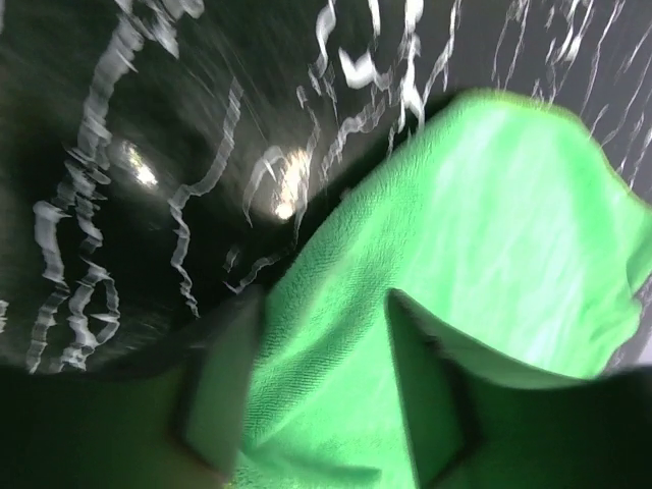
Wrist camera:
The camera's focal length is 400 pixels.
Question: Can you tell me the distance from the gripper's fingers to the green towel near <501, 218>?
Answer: about 13.5 centimetres

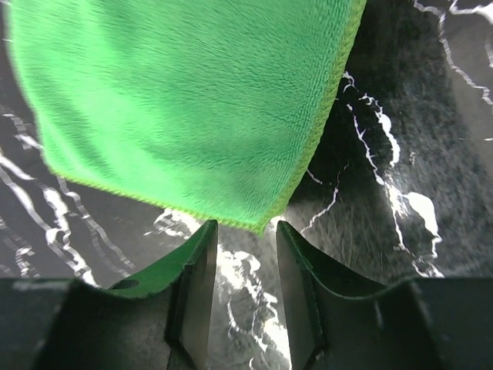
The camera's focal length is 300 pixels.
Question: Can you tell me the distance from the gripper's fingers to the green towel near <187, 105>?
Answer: about 6.4 centimetres

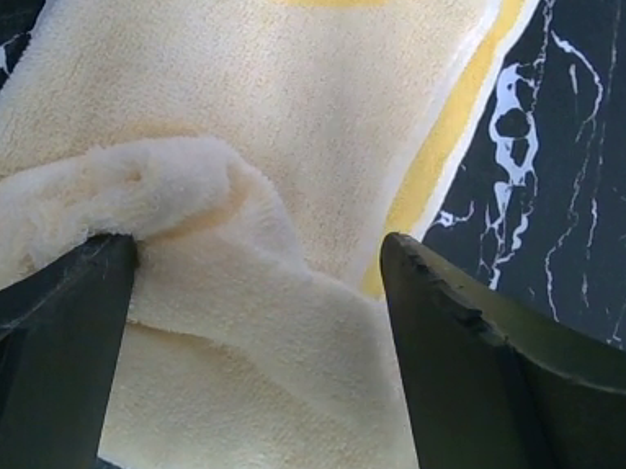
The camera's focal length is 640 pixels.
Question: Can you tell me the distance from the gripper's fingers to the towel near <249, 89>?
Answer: about 4.3 centimetres

